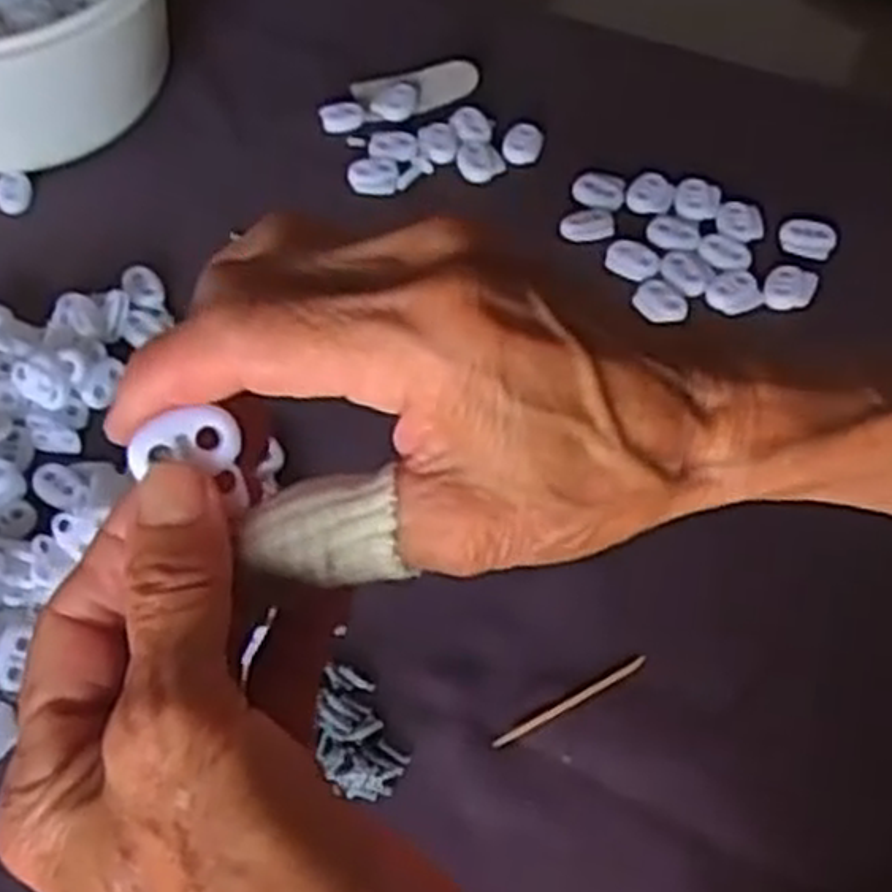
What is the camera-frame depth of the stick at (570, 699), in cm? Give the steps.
Opposite edges: (491, 746), (646, 659)
Real size across the view: about 6.0 cm
Apparent size = sqrt((646 - 491)^2 + (746 - 659)^2) = 178 px
Focal length: about 1180 px
Depth = focal length * real size / apparent size = 1180 * 6.0 / 178 = 39.8 cm
